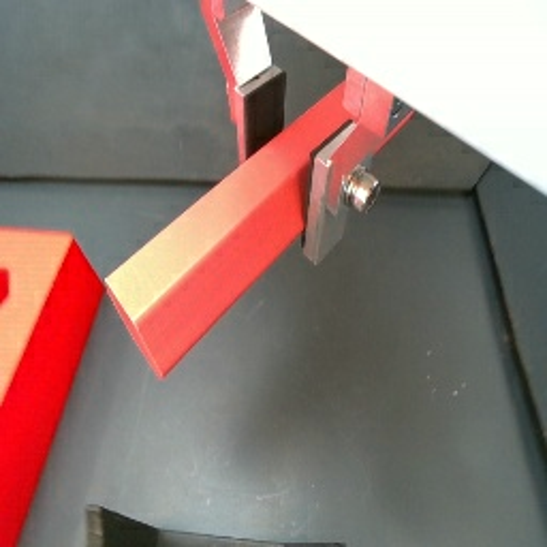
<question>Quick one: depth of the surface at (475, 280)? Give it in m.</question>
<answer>0.248 meters.</answer>
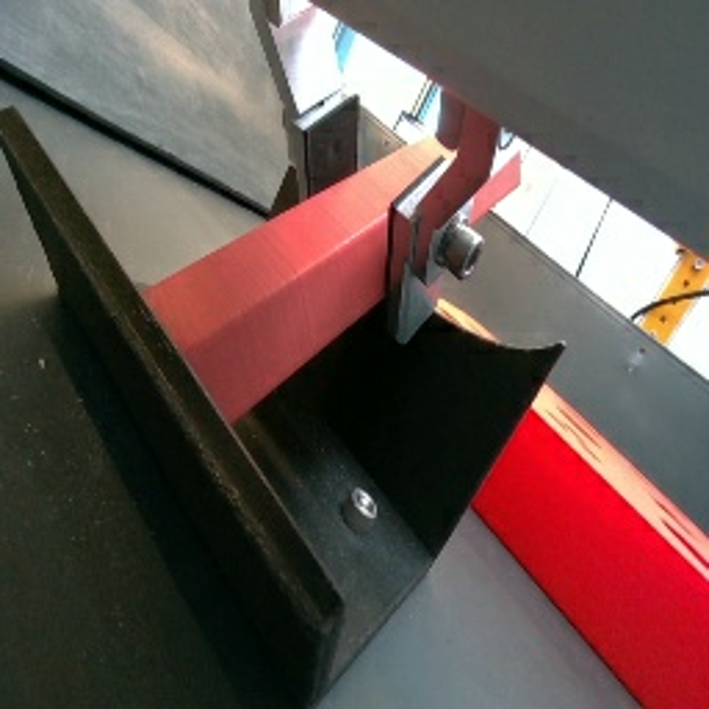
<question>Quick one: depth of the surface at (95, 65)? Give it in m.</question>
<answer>0.279 meters.</answer>
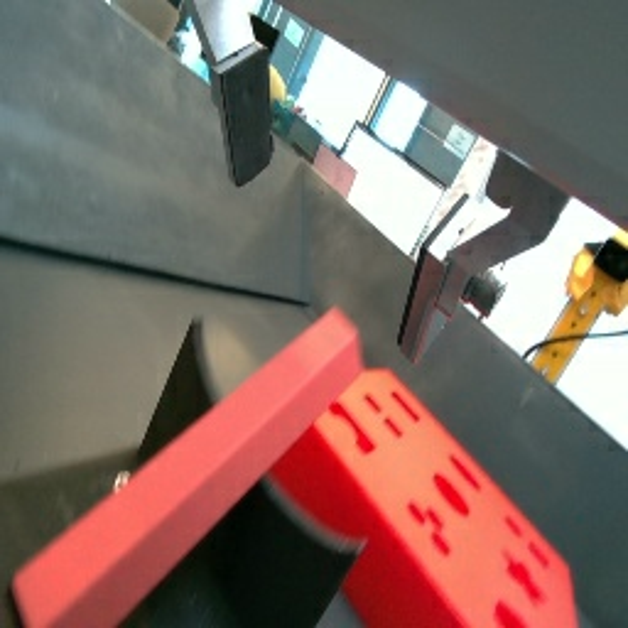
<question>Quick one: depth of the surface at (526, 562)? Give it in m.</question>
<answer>0.311 meters.</answer>
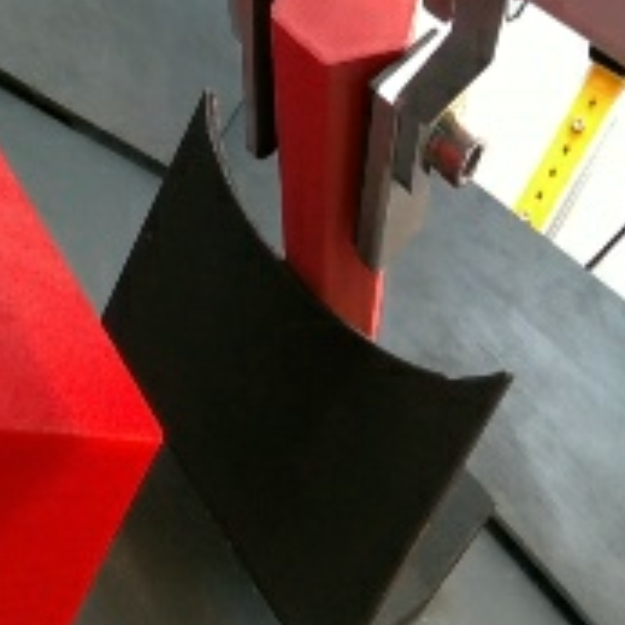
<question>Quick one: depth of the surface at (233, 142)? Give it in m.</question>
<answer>0.522 meters.</answer>
